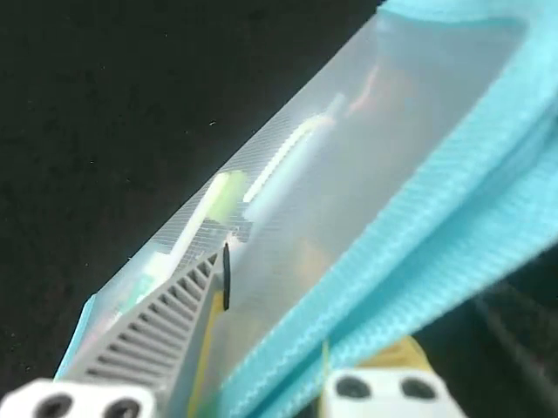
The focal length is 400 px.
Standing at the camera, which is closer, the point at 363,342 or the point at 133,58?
the point at 363,342

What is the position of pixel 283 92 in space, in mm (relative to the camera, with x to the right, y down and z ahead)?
(10, -76, 272)

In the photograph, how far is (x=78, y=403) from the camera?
0.068 m

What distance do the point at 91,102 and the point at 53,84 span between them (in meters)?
0.028

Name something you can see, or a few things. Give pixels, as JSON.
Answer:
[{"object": "pouch", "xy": [349, 183]}]

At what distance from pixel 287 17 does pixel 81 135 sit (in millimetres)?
164

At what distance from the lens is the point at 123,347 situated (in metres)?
0.087

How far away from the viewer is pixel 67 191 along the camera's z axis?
0.798ft

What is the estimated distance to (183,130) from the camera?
25.9cm

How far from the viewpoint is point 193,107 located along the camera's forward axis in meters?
0.263

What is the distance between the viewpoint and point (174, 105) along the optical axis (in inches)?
10.34

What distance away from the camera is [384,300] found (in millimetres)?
86

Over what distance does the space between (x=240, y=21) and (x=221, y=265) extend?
221 millimetres

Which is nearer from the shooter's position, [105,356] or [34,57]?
[105,356]

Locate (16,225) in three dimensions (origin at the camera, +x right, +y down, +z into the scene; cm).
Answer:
(-15.0, 1.3, 23.5)

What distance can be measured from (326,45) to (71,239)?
0.213 m

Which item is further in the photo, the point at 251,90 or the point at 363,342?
the point at 251,90

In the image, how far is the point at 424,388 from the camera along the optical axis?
0.074 m
